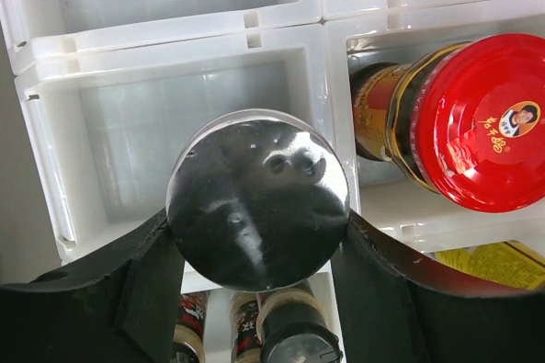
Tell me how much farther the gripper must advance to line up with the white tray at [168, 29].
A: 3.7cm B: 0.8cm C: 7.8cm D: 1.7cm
C

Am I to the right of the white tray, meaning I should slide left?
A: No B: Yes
B

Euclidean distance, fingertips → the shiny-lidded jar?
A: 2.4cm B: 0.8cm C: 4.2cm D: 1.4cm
C

